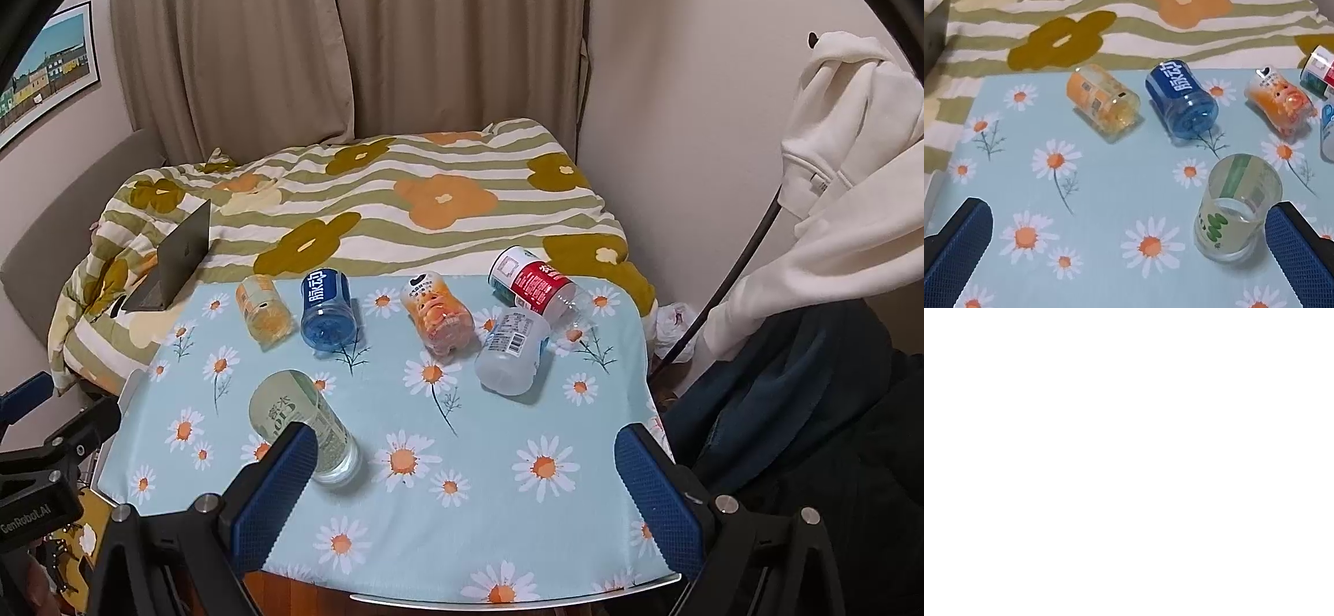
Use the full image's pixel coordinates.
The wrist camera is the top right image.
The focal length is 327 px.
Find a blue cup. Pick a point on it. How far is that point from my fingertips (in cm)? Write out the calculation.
Where the fingertips would meet: at (1129, 193), depth ≈ 13.1 cm
Blue cup: at (1182, 99), depth ≈ 37.0 cm
Ahead = object depth - fingertip depth = 37.0 - 13.1 = 23.9 cm
Right of the fingertips ≈ 5.9 cm
Down from the fingertips ≈ -4.6 cm
Total distance = sqrt(ahead^2 + right^2 + down^2) = sqrt(23.9^2 + 5.9^2 + (-4.6)^2) = 25.0 cm
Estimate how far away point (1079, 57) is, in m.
0.78
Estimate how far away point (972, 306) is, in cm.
26.0
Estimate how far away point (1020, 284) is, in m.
0.28
